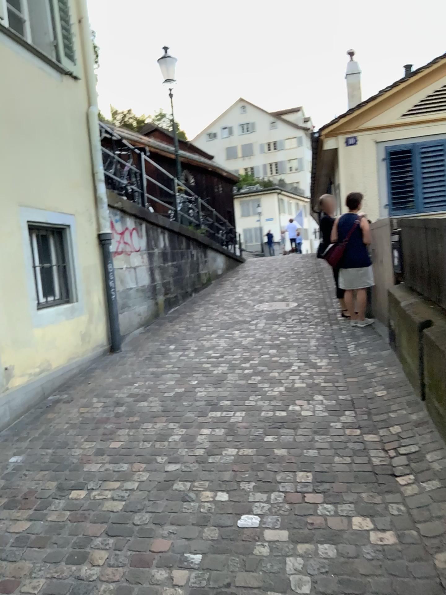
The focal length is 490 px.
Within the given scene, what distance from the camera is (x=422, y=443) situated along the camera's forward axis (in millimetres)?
2859

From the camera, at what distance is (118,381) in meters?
4.73

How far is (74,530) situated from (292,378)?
2454 mm

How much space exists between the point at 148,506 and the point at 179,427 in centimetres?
99

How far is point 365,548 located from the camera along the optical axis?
2086 millimetres

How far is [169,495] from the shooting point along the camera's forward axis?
2.62 metres

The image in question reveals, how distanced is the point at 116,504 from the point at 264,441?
1.04 m

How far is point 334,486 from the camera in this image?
8.50 feet

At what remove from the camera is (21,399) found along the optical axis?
409cm

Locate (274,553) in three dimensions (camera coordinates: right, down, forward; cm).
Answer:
(22, 112, 210)

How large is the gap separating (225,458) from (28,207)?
2.88 meters

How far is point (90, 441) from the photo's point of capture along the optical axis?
3.38 m

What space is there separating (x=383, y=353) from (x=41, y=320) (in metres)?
3.23

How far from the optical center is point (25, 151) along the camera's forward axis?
14.6 ft

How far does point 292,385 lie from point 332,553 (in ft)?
7.09

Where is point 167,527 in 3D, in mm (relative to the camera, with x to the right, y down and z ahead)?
(-260, 1123, 2340)

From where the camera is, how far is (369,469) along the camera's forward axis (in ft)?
8.89

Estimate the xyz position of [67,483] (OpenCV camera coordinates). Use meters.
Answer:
(-0.89, 1.11, 2.83)
